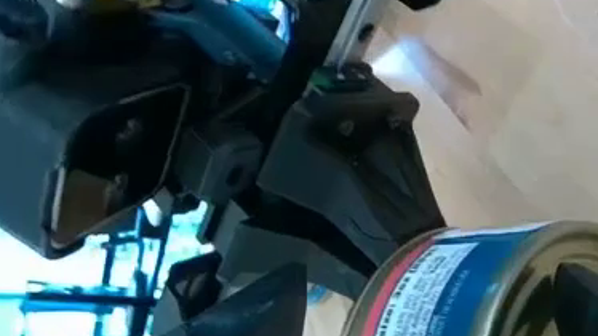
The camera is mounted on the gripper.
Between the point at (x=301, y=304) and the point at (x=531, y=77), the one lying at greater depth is the point at (x=531, y=77).
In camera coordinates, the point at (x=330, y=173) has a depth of 0.138 metres.
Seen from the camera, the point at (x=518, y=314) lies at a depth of 0.090 metres.
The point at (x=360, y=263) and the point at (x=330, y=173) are 0.027 metres apart.
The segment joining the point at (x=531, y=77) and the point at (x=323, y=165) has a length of 0.095 metres.
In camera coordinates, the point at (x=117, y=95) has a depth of 0.127 metres.
